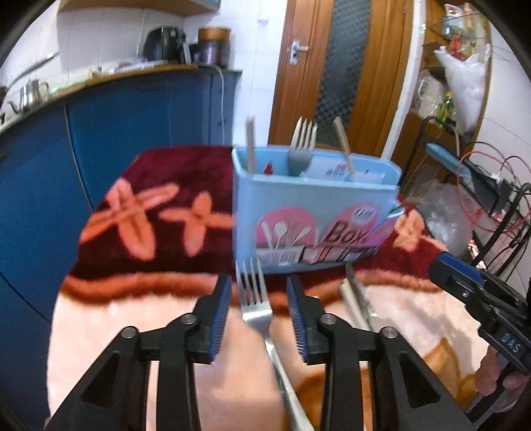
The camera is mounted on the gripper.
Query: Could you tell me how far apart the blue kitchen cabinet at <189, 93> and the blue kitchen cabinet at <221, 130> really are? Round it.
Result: I get 50 centimetres.
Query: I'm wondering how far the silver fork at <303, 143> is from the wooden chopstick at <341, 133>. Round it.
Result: Around 4 centimetres, point to point.
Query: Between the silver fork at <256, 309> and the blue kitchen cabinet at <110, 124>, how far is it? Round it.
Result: I get 66 centimetres.
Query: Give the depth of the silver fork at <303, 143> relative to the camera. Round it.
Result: 18 centimetres, roughly.
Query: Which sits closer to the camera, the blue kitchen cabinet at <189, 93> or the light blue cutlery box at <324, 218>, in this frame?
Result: The light blue cutlery box is closest.
